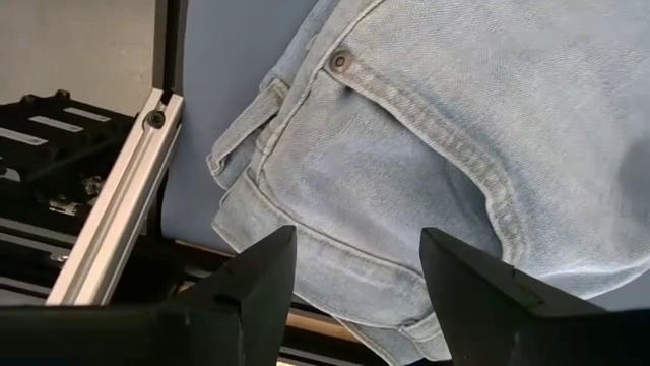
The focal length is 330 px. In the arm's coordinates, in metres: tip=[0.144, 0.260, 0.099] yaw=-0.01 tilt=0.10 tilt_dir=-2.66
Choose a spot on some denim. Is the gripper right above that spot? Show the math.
Denim: pixel (472, 133)
Where the gripper would land: (358, 187)
Error right in the image ≈ 0.045 m
Error up in the image ≈ 0.026 m
Image right, in the arm's axes = (cos(yaw), sin(yaw)) = (cos(-0.01), sin(-0.01)) = (1.000, -0.010)
Image up, in the arm's axes = (-sin(yaw), cos(yaw)) = (0.010, 1.000)
Move = error right × image right + error up × image up = 0.045 × (1.000, -0.010) + 0.026 × (0.010, 1.000) = (0.045, 0.026) m
Goal = tip + move = (0.144, 0.260) + (0.045, 0.026) = (0.189, 0.286) m
Length of the move = √(0.045² + 0.026²) = 0.052 m
Lined up (within 0.02 m)? 0.052 ≥ 0.02, so no
